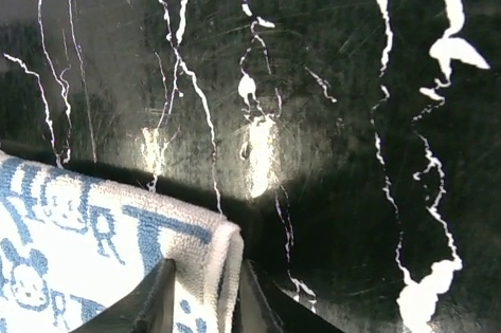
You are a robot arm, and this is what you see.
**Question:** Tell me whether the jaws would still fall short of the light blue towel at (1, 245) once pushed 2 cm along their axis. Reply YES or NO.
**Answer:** YES

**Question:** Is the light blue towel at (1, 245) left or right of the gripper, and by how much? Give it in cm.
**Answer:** left: 10.0

